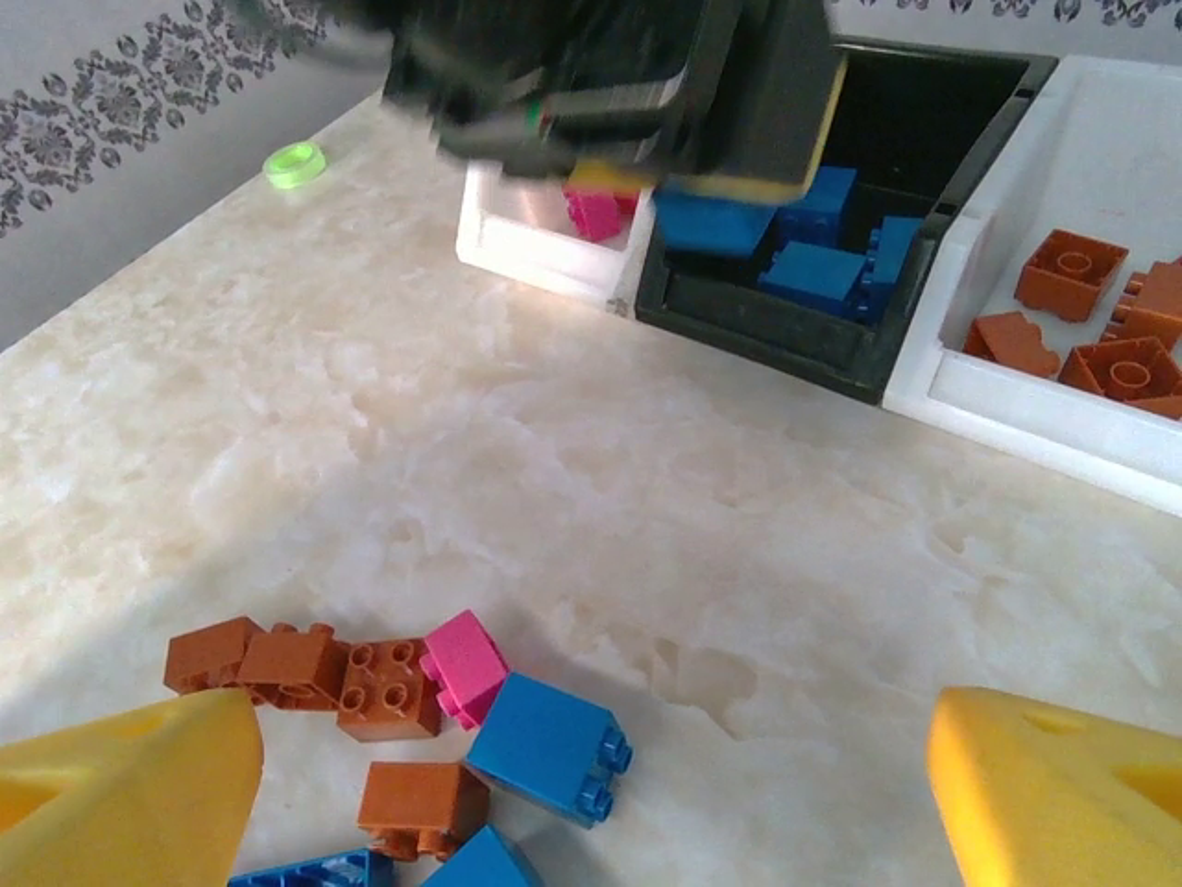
At full length, the orange-brown lego located at <420, 808> measures close to 4.2 centimetres.
At its longest, the pink lego located at <462, 660> measures roughly 3.3 centimetres.
From the lens, the black container is about 36.6 centimetres away.
The breadth of the blue lego located at <547, 747> is about 4.5 centimetres.
The pink lego located at <462, 660> measures 2.4 centimetres across.
